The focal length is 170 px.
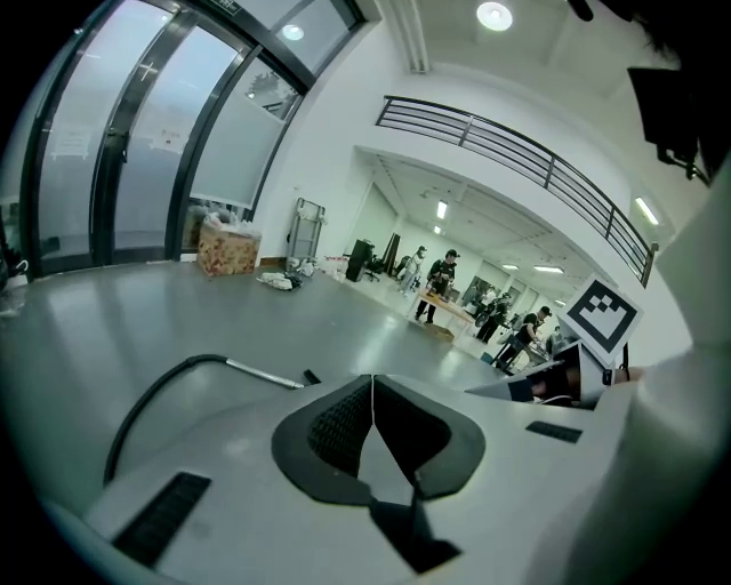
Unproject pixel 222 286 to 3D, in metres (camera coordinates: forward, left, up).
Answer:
(1.392, 1.449, 0.056)

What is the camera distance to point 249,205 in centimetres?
188.1

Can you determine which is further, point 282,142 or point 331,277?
point 331,277

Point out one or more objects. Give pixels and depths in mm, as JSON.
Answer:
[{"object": "wand", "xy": [264, 373], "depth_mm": 868}]

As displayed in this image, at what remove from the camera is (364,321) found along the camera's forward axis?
2.125 meters

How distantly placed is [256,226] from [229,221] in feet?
1.386

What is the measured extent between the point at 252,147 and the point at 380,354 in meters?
2.757

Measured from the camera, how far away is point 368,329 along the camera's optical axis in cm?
197.4

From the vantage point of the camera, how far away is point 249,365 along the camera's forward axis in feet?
2.856

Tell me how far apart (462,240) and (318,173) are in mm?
5398

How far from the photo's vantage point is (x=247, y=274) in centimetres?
182.8

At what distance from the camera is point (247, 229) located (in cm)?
164.5

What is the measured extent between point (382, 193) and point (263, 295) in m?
4.617

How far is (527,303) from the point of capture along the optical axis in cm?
554.3

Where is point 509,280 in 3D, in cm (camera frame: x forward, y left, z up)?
(560.1, -534.7, 44.1)

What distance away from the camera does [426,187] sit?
366.7 cm

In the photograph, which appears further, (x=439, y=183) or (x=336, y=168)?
(x=439, y=183)
